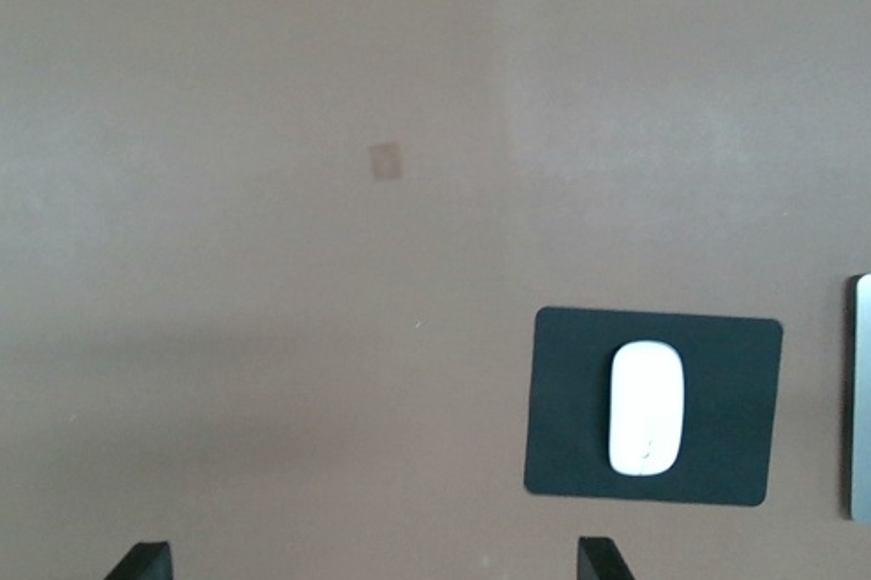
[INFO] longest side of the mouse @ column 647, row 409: 11.2 cm
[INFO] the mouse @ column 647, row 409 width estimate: 6.0 cm
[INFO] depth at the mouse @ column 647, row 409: 55.5 cm
